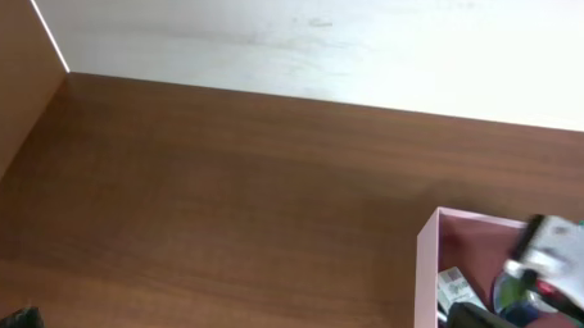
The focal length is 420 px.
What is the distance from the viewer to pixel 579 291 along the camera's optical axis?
33.1cm

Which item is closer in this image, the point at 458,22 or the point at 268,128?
the point at 458,22

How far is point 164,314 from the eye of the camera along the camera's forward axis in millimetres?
572

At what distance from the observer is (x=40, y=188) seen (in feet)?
2.245

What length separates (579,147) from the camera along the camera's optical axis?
78.3 cm

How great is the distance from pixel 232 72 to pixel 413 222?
1.402 feet

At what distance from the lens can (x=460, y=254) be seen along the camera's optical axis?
0.645 meters

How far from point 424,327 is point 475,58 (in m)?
0.432

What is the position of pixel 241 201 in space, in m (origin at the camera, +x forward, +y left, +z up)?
(0.687, 0.084, -0.063)

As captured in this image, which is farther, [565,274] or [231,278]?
[231,278]

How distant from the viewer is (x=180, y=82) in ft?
2.764

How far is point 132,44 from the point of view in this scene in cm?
77.6

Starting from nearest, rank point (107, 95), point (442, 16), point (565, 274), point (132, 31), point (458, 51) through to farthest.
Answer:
point (565, 274) → point (442, 16) → point (458, 51) → point (132, 31) → point (107, 95)

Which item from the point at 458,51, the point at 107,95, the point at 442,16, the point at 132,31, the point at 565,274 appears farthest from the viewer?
the point at 107,95

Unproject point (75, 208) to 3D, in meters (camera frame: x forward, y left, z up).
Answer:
(0.665, 0.365, -0.074)

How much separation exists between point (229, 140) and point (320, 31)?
0.246 metres

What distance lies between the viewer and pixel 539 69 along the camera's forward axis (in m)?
0.709

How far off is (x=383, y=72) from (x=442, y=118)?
6.09 inches

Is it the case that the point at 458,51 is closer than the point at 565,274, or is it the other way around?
the point at 565,274

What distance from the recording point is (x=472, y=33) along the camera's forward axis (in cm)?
67.2

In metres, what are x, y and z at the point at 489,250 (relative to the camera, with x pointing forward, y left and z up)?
(0.639, -0.290, -0.129)

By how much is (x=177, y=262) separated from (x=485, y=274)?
0.459m

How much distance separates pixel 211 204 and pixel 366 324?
0.992ft
